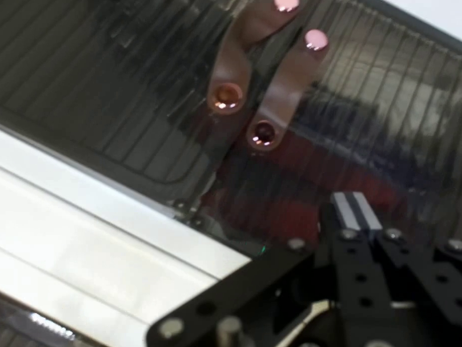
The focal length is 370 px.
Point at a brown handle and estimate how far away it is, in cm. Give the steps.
Location: (295, 76)
Opposite edges: (271, 81), (301, 97)
Size in the image = √((301 − 271)² + (97 − 81)²) = 34 px
Actual size ≈ 1.9 cm
Depth = focal length × actual size ÷ size in the image = 370 × 1.9 ÷ 34 = 20.7 cm
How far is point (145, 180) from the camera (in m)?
0.19
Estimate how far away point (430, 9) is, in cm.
27.2
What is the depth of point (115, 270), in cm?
17.1
